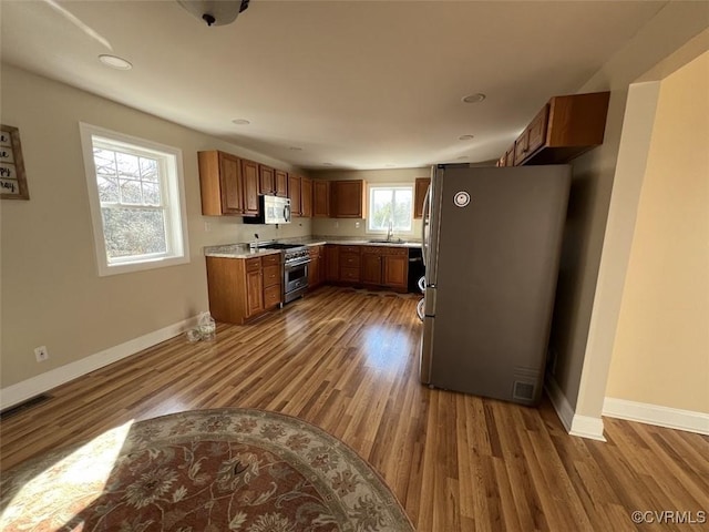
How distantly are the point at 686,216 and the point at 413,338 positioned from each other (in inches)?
93.9

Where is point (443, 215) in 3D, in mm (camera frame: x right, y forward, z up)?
(659, 2115, 373)

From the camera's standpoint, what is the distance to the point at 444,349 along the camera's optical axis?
227cm

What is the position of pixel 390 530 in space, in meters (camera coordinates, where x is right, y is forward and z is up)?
(0.16, 1.28, -1.18)

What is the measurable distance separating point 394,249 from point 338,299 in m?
1.42

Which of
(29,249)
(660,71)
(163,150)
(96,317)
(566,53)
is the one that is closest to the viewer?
(660,71)

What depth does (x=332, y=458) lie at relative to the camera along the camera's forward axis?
1656mm

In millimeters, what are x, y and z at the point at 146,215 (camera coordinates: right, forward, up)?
(-2230, 3072, 541)

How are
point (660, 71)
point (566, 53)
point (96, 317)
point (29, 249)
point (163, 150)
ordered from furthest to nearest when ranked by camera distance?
point (163, 150)
point (96, 317)
point (29, 249)
point (566, 53)
point (660, 71)

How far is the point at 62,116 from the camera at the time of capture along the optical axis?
2.27 meters

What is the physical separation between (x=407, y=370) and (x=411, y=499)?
125 centimetres

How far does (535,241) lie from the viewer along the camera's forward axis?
1.96 metres

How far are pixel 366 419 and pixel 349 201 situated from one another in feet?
15.1

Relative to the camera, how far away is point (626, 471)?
1.59m

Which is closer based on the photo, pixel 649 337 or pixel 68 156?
pixel 649 337

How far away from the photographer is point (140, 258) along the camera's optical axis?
3.00 meters

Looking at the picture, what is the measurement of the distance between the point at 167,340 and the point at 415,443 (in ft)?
9.38

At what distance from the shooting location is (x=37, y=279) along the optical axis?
220cm

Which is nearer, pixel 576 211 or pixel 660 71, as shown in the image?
pixel 660 71

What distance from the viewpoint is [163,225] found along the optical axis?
327cm

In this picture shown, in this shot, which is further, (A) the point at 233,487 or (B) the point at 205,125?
(B) the point at 205,125

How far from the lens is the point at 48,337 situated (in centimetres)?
229

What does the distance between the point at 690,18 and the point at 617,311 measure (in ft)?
4.63
